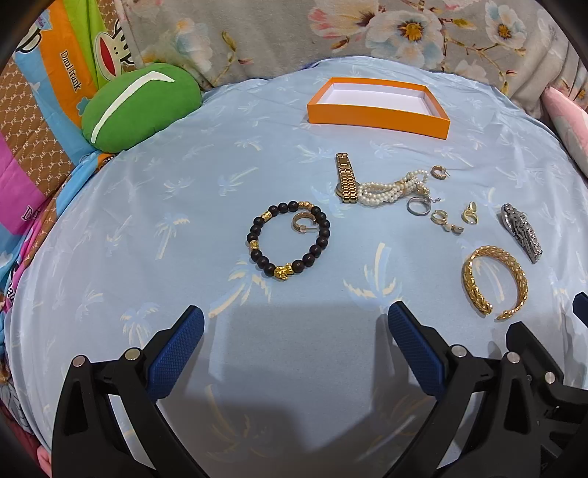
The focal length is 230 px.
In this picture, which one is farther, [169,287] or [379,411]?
[169,287]

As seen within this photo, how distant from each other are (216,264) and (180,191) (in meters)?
0.127

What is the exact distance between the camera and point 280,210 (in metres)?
0.179

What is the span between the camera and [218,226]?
181mm

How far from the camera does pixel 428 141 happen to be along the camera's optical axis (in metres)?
0.240

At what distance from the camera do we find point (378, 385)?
3.60 inches

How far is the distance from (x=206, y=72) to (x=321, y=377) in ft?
2.371

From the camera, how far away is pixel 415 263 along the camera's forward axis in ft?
0.440

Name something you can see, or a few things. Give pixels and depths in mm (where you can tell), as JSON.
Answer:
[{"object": "black bead bracelet", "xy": [290, 241]}, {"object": "gold watch", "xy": [346, 179], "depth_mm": 189}, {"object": "small gold hoop", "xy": [303, 222]}, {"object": "pearl bracelet", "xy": [386, 189]}]

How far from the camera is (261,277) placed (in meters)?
0.144

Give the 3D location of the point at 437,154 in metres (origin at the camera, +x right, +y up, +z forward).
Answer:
(0.171, 0.100, 0.217)

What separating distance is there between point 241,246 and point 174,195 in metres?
0.126

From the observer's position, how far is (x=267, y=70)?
19.38 inches

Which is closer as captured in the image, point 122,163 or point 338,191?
point 338,191

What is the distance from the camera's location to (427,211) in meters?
0.159

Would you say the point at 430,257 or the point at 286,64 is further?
the point at 286,64

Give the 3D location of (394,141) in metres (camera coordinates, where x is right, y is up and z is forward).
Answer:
(0.124, 0.122, 0.243)

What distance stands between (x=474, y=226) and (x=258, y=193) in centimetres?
19.4
